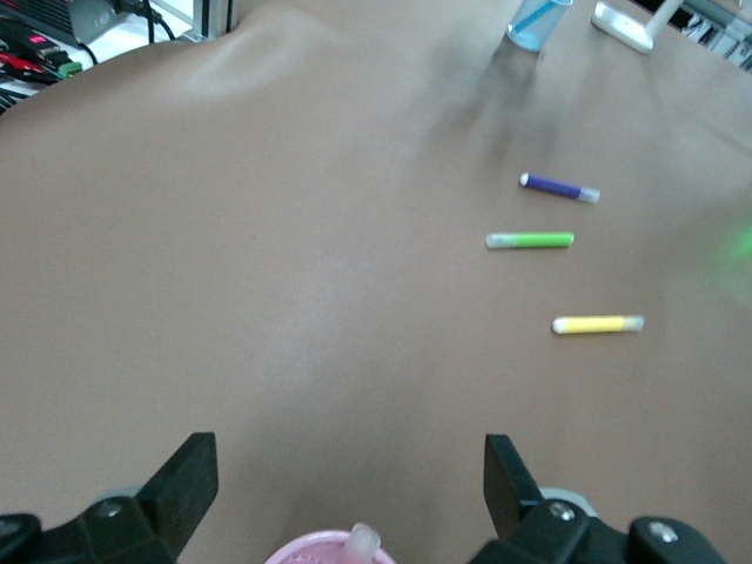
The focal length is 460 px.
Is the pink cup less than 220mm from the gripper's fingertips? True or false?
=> True
